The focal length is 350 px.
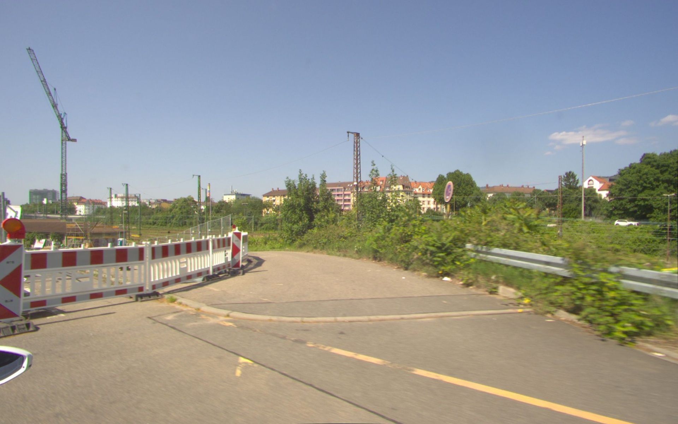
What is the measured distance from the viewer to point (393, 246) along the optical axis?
12323mm

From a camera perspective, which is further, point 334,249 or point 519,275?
point 334,249

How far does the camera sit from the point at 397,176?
56.6 feet

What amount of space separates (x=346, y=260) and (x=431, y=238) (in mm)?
4811

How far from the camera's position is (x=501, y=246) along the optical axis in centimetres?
747

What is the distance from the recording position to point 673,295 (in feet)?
14.4

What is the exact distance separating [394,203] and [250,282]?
1047cm

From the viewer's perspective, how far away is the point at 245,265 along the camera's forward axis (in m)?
12.1

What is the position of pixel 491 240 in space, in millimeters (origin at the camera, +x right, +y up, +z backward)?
(3425, -466, -7805)

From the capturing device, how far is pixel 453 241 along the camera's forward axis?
8982 millimetres

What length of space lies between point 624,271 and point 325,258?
10.6m

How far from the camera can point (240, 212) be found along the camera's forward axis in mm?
36150

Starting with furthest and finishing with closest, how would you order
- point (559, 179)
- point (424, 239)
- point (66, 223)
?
point (66, 223) → point (559, 179) → point (424, 239)

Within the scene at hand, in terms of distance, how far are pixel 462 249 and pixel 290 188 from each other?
59.4 feet

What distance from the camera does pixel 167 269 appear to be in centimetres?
1073

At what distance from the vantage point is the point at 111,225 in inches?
2726

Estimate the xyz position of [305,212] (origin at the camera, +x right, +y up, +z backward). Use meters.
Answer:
(-2.29, 0.37, -23.54)

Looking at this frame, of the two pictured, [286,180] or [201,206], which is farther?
[201,206]

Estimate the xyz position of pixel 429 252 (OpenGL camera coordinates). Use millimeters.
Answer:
(2475, -904, -9482)

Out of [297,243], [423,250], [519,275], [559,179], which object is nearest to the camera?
[519,275]

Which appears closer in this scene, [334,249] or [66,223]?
[334,249]

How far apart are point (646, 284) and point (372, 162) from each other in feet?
44.1

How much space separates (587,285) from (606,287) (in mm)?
647
